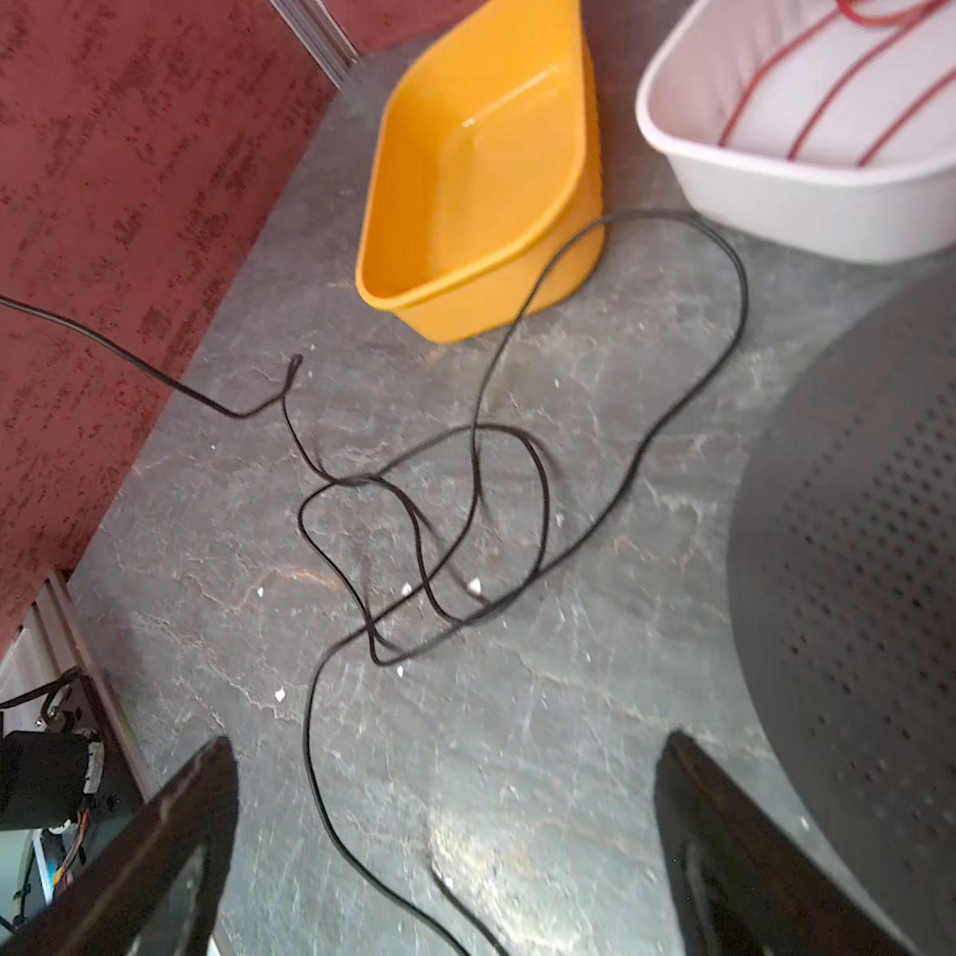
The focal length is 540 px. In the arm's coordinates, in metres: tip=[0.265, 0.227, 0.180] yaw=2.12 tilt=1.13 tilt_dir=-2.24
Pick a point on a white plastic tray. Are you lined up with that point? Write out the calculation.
White plastic tray: at (938, 184)
Going straight down, the gripper lands at: (682, 794)
Offset right in the image ≈ 0.144 m
Offset up in the image ≈ 0.174 m
Image right, in the arm's axes = (cos(yaw), sin(yaw)) = (cos(2.12), sin(2.12)) = (-0.522, 0.853)
Image up, in the arm's axes = (-sin(yaw), cos(yaw)) = (-0.853, -0.522)
Move = offset right · image right + offset up · image up = 0.144 · (-0.522, 0.853) + 0.174 · (-0.853, -0.522) = (-0.224, 0.032) m
Target = tip + move = (0.265, 0.227) + (-0.224, 0.032) = (0.041, 0.259) m
Length of the move = √((-0.224)² + 0.032²) = 0.226 m
Lined up (within 0.02 m)? 0.226 ≥ 0.02, so no
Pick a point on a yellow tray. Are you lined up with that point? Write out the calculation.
Yellow tray: at (486, 164)
Going straight down, the gripper lands at: (682, 794)
Offset right in the image ≈ -0.049 m
Offset up in the image ≈ 0.414 m
Image right, in the arm's axes = (cos(yaw), sin(yaw)) = (cos(2.12), sin(2.12)) = (-0.522, 0.853)
Image up, in the arm's axes = (-sin(yaw), cos(yaw)) = (-0.853, -0.522)
Move = offset right · image right + offset up · image up = -0.049 · (-0.522, 0.853) + 0.414 · (-0.853, -0.522) = (-0.328, -0.258) m
Target = tip + move = (0.265, 0.227) + (-0.328, -0.258) = (-0.063, -0.031) m
Length of the move = √((-0.328)² + (-0.258)²) = 0.417 m
Lined up (within 0.02 m)? 0.417 ≥ 0.02, so no
